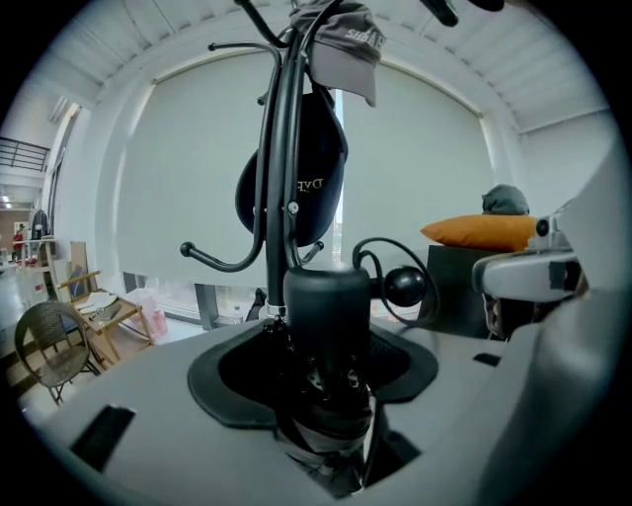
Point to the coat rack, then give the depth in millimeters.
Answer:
[281, 177], 145 millimeters

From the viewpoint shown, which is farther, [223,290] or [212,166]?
[223,290]

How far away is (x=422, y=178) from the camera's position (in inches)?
31.77

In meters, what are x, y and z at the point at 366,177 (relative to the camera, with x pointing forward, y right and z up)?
(0.772, 0.293, 0.414)

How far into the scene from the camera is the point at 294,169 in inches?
5.73

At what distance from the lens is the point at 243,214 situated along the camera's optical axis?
0.579ft

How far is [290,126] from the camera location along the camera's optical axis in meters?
0.140

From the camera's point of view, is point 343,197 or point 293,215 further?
point 343,197

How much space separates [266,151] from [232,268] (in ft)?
0.474

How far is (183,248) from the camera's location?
159 mm

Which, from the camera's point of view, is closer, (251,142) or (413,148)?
(251,142)

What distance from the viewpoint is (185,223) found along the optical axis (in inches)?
27.70

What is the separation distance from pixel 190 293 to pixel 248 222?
105.1cm

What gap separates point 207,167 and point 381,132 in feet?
3.523

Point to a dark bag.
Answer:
(301, 173)

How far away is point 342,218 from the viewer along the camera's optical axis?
2.561 feet

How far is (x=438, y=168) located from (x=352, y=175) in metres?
0.721

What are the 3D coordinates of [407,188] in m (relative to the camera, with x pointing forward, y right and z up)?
(0.801, 0.573, 0.386)

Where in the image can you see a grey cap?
[345, 44]

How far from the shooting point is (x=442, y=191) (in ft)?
2.743
